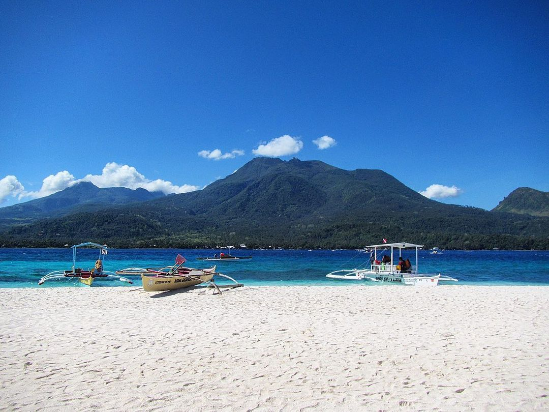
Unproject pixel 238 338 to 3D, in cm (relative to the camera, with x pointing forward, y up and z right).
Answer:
(803, -298, -81)

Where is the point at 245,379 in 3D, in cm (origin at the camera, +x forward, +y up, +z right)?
(565, -274, -46)

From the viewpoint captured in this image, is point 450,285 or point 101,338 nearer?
point 101,338

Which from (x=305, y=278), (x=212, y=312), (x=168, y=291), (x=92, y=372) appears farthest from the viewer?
(x=305, y=278)

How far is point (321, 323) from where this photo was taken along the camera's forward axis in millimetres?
9469

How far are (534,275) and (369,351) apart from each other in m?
32.3

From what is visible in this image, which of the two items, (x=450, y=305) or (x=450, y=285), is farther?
(x=450, y=285)

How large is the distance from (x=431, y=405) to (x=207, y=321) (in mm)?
6448

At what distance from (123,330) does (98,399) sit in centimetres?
411

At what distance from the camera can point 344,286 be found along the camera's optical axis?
20.8 metres

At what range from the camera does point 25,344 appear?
24.7 ft

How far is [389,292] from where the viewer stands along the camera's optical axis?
16.4 metres

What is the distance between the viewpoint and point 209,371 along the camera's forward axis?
19.7ft

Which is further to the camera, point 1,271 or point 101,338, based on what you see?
point 1,271

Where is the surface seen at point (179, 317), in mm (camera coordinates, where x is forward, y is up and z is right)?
(10578, -3295, -2812)

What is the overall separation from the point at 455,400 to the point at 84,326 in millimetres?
8528

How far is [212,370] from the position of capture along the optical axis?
6055 millimetres

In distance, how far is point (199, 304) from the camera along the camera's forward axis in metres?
12.8

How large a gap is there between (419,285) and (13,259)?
55.1 meters

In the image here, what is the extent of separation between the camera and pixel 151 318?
10.3 meters

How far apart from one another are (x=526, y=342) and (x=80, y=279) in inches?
922

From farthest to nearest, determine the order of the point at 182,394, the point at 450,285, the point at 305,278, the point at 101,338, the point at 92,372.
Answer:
the point at 305,278 > the point at 450,285 > the point at 101,338 > the point at 92,372 > the point at 182,394

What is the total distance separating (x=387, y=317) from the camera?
33.9ft
